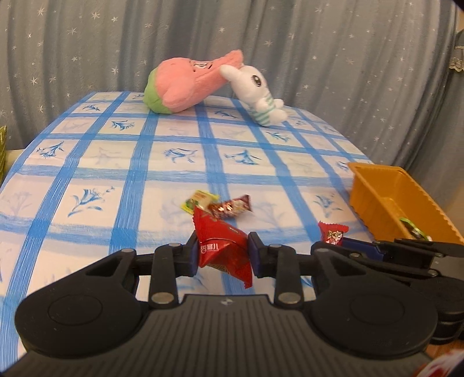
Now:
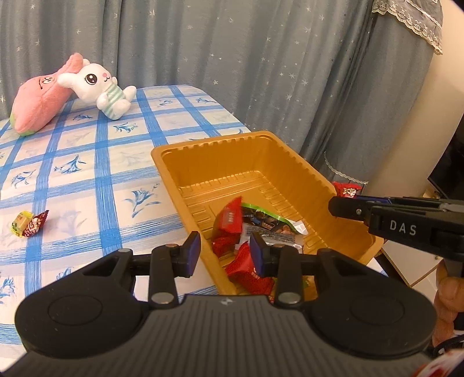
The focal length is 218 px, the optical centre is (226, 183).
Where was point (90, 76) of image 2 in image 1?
[256, 78]
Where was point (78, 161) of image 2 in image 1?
[250, 155]
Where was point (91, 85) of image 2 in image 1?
[257, 87]
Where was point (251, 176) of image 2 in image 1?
[388, 202]
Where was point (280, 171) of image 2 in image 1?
[409, 200]
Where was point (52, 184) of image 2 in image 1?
[229, 170]
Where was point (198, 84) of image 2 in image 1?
[310, 112]
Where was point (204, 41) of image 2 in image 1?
[323, 73]
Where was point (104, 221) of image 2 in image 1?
[305, 218]
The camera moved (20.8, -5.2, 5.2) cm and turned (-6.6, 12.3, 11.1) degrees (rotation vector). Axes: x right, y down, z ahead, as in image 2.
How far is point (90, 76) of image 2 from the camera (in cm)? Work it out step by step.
In image 1: (256, 78)
Lens distortion: too large to triangulate
Depth ≈ 34.5 cm
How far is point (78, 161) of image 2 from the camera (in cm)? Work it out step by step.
In image 1: (250, 155)
Lens distortion: too large to triangulate
Depth ≈ 31.7 cm
